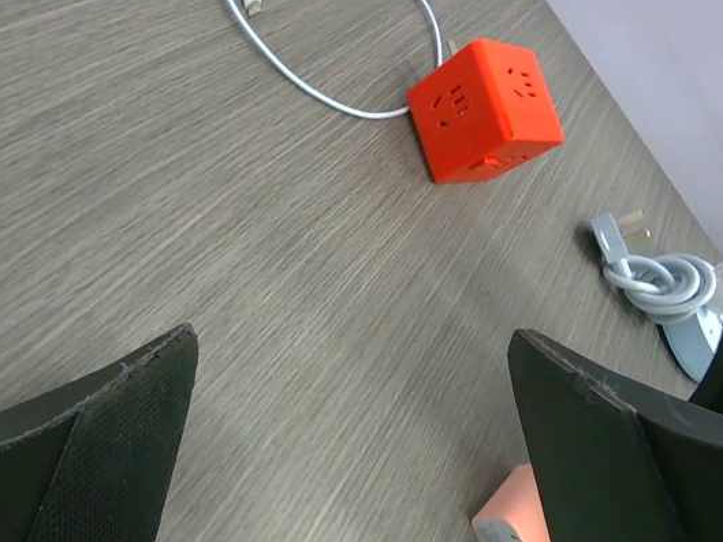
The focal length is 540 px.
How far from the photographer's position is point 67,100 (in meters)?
0.207

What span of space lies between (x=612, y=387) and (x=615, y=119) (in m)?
0.489

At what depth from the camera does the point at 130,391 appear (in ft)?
0.350

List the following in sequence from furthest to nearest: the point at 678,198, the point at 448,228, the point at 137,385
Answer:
the point at 678,198 → the point at 448,228 → the point at 137,385

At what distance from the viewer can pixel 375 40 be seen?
0.334m

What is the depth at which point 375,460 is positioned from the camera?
23.3 cm

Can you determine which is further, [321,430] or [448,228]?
[448,228]

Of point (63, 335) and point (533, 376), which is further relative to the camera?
point (63, 335)

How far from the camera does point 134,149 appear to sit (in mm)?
217

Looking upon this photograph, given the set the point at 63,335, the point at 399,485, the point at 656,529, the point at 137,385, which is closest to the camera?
the point at 656,529

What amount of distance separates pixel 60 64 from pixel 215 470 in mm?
167

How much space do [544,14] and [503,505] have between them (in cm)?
44.5

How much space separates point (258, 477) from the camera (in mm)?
201

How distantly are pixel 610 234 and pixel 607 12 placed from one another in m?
0.282

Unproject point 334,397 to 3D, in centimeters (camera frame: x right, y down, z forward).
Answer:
(-1.2, 5.5, 23.2)

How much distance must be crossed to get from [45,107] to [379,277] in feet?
0.519

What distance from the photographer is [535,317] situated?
33.4cm

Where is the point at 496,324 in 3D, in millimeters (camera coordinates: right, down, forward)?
(78, 31, 310)

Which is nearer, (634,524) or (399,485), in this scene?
(634,524)

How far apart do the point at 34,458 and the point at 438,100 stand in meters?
0.276

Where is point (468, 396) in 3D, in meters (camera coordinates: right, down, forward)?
(0.055, 0.065, 0.277)

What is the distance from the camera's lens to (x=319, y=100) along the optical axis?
28.6 centimetres

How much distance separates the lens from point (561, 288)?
0.362m
